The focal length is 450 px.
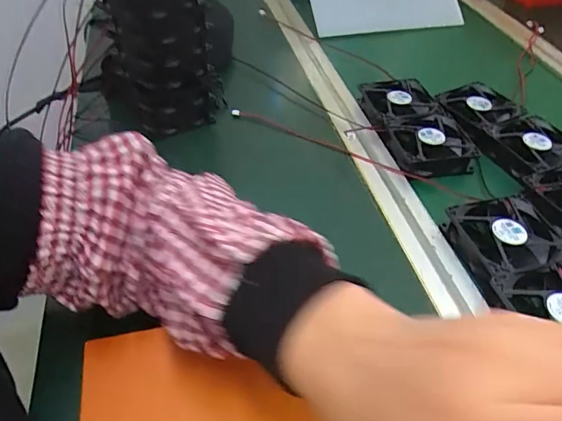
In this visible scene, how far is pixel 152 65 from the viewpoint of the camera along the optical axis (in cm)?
46.1

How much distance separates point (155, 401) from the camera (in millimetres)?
274

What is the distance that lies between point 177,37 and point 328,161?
0.20 m

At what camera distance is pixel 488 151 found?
1.619 ft

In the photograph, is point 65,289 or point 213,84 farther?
point 213,84

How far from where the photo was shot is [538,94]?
0.59 m

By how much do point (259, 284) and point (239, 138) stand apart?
0.35 metres

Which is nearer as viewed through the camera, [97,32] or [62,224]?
[62,224]

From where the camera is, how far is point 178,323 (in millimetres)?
266

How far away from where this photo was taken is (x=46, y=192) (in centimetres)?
25.4

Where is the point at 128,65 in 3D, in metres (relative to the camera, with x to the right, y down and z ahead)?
(-0.163, -0.155, 0.486)

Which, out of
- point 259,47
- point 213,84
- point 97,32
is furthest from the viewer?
point 259,47

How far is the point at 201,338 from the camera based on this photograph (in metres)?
0.26

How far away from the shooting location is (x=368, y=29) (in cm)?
72.3

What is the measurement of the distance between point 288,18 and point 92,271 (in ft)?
1.93

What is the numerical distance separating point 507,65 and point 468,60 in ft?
0.41

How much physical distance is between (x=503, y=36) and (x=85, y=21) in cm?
77.5

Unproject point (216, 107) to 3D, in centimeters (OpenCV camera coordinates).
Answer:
(-7.8, -12.3, 54.4)

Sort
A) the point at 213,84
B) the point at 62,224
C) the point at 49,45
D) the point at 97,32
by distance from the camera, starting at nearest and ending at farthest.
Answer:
the point at 62,224 < the point at 49,45 < the point at 97,32 < the point at 213,84

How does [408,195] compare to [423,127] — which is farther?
[423,127]

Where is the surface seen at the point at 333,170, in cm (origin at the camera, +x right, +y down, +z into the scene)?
(5.6, -4.4, 48.9)

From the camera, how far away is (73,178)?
0.27m
